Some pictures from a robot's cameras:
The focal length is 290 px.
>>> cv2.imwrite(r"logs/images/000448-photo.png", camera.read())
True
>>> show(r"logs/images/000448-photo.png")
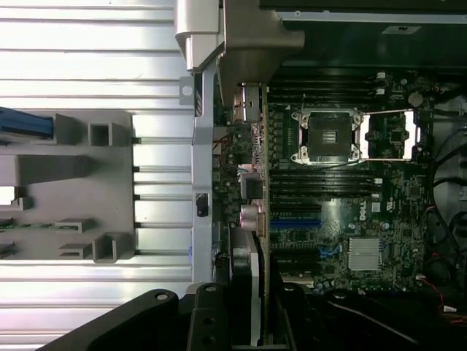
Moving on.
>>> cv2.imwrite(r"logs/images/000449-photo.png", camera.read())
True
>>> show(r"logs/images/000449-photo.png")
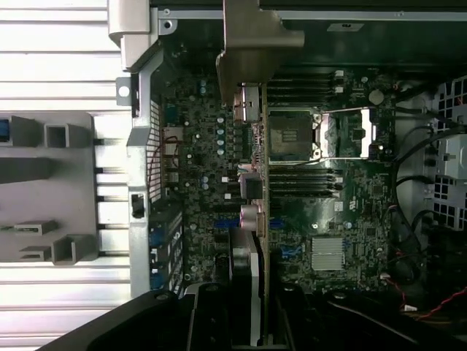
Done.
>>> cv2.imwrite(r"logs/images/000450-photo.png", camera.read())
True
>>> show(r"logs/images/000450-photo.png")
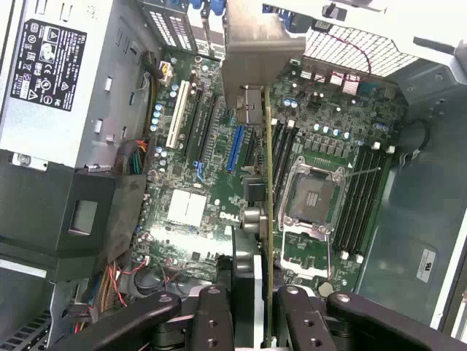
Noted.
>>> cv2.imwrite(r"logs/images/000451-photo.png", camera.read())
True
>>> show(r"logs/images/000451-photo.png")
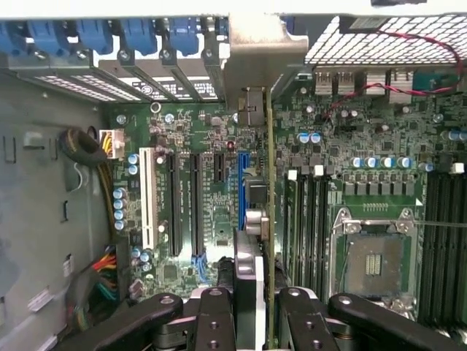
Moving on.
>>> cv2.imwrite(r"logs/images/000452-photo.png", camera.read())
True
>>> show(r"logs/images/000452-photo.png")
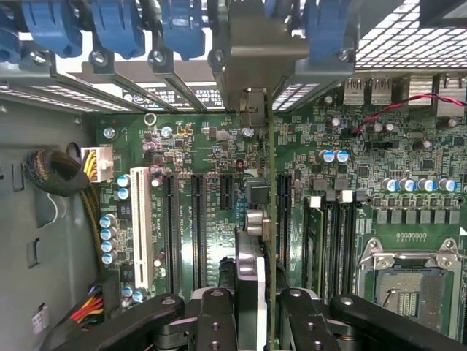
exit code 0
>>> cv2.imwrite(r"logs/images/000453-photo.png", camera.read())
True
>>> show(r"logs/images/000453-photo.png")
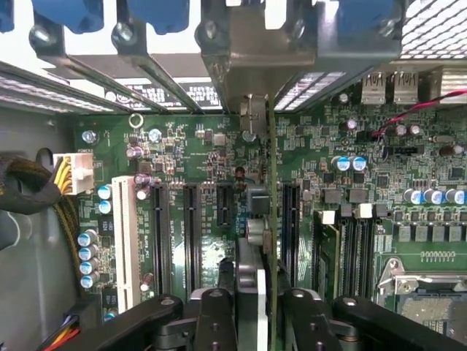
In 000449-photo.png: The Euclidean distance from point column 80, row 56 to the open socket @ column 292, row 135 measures 307 millimetres.
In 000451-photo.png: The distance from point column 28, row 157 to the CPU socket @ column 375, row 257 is 272 millimetres.
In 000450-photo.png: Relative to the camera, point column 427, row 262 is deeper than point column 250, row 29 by 184 millimetres.
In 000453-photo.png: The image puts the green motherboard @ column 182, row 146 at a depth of 177 millimetres.
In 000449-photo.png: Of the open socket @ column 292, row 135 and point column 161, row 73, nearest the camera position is point column 161, row 73.
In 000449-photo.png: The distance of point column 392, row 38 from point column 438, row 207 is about 243 millimetres.
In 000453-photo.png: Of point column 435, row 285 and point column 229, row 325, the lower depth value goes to point column 229, row 325.
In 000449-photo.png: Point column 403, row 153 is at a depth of 384 millimetres.
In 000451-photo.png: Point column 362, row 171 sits 247 millimetres from the camera.
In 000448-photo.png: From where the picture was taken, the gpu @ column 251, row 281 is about 114 millimetres away.
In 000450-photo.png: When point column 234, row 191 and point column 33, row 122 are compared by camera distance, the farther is point column 234, row 191.
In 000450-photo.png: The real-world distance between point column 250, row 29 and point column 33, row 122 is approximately 227 millimetres.
